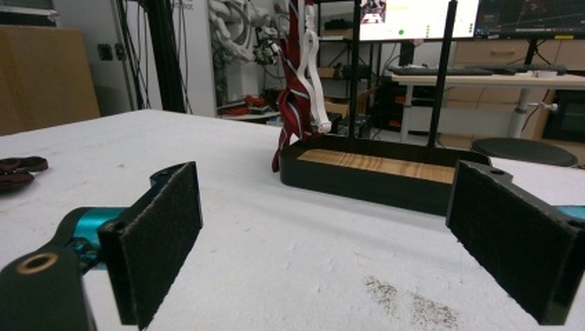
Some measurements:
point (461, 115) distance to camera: 173.0 cm
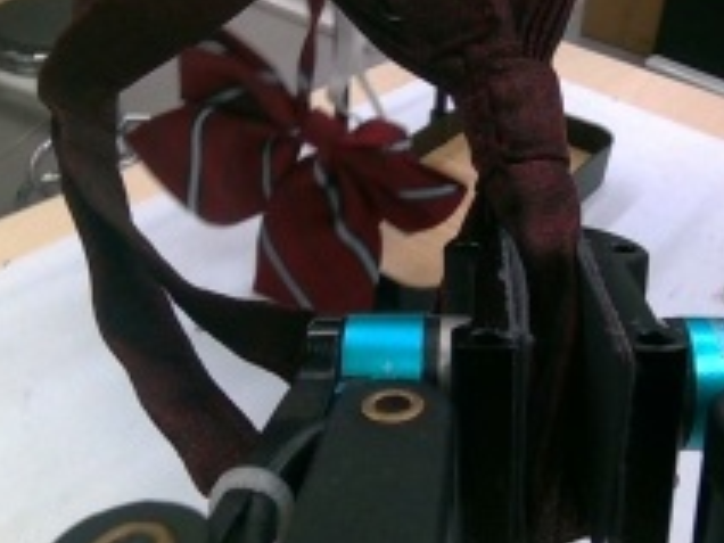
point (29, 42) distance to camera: 118.1 cm
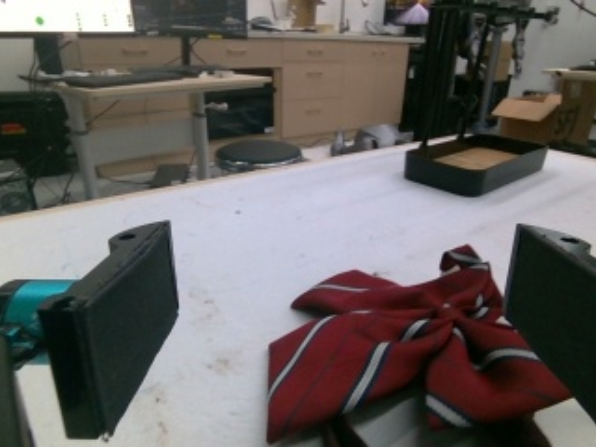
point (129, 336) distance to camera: 7.5 cm
